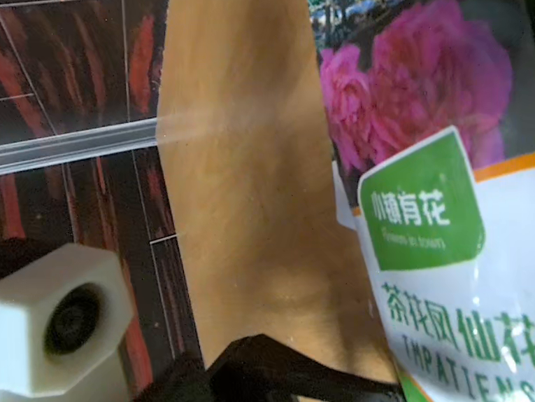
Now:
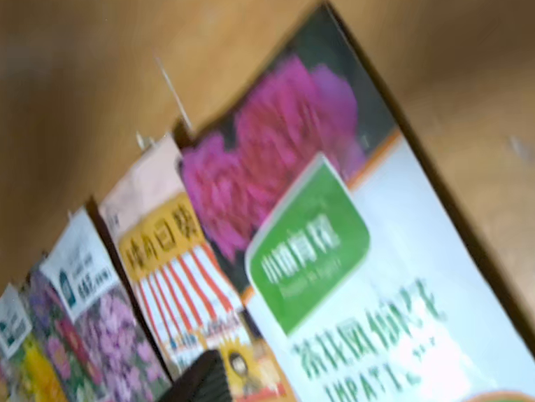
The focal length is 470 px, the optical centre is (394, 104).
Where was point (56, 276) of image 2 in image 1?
out of view
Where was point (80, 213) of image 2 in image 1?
out of view
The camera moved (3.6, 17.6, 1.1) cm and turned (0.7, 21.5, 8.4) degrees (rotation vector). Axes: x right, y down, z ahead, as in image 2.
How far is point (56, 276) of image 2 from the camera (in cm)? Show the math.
Match in image 1: out of view, so can't triangulate
Depth by eye ≈ 31.4 cm
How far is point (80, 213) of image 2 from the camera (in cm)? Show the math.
Match in image 1: out of view, so can't triangulate
Depth by eye ≈ 26.2 cm
